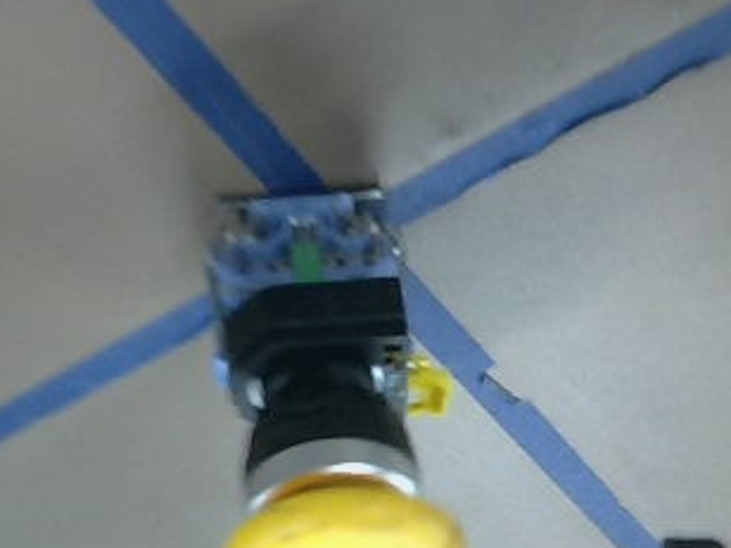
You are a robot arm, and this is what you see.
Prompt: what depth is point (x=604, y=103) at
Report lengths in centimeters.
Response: The camera is 20.8 cm from point (x=604, y=103).

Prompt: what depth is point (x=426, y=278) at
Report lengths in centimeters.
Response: The camera is 23.6 cm from point (x=426, y=278).

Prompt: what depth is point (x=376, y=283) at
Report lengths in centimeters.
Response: The camera is 19.9 cm from point (x=376, y=283).

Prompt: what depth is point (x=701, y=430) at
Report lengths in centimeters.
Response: The camera is 28.2 cm from point (x=701, y=430).

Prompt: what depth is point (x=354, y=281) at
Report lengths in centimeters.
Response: The camera is 19.9 cm from point (x=354, y=281).

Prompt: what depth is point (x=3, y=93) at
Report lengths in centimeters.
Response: The camera is 19.2 cm from point (x=3, y=93).

